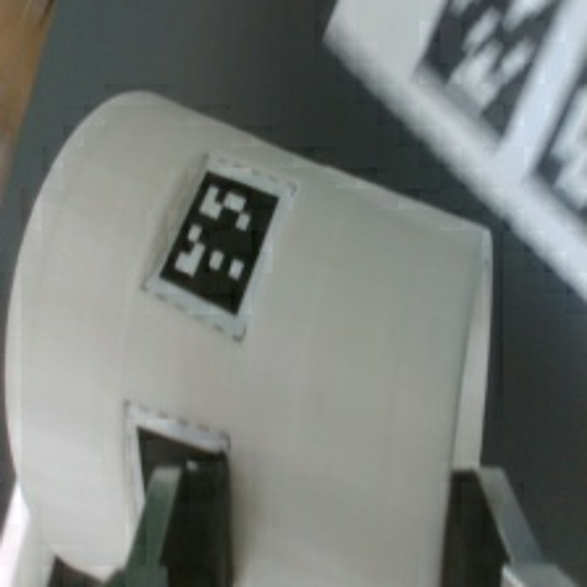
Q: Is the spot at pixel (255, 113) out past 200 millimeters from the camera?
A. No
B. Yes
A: B. Yes
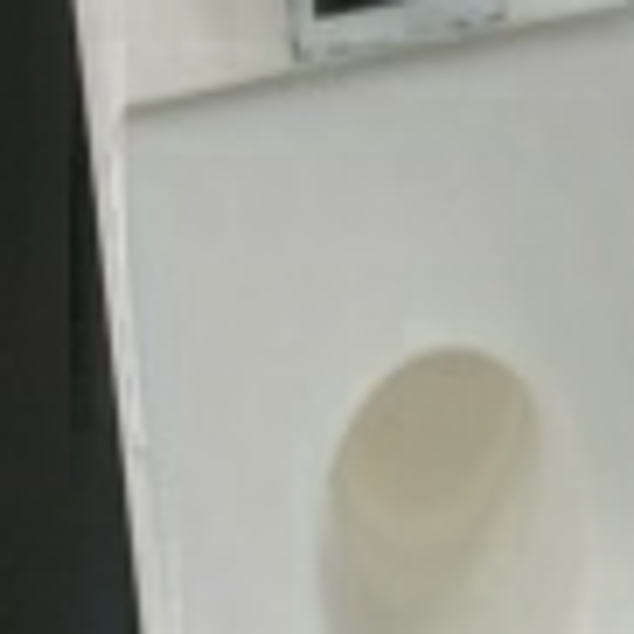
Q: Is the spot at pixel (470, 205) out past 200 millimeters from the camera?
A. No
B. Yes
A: A. No
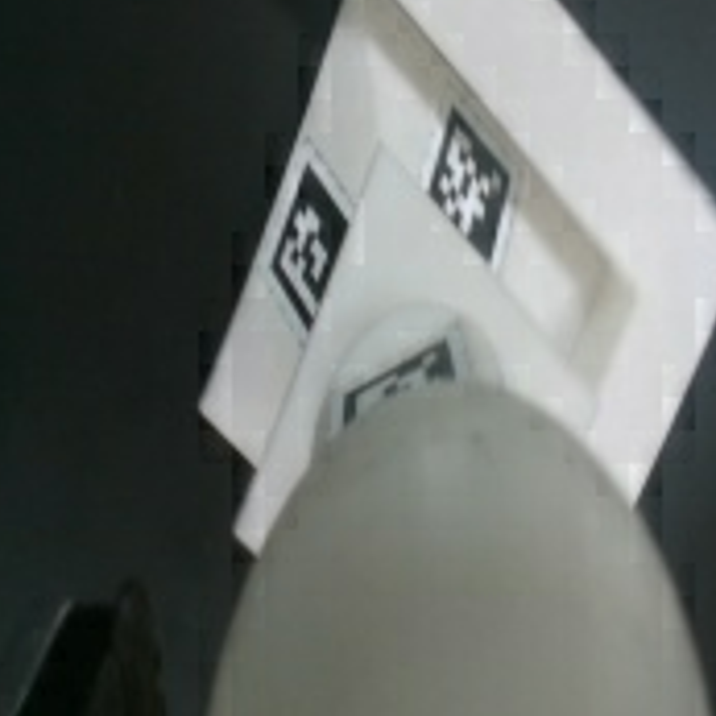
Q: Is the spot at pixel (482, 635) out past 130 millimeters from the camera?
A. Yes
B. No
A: B. No
